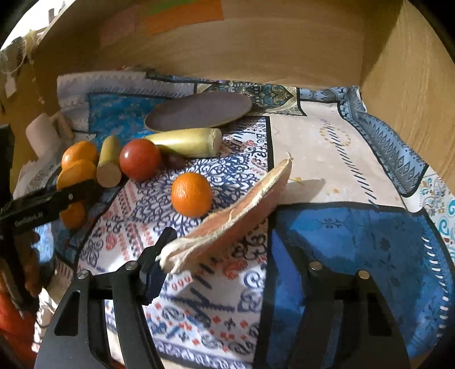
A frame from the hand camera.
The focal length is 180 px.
Prompt: Please check if the mandarin at (190,191)'s width goes beyond 0.05 m. True or false?
Response: false

Prompt: Tell me the distance from the viewpoint to the patterned cloth at (359,190). Use a full sentence.
Response: The camera is separated from the patterned cloth at (359,190) by 0.133 m.

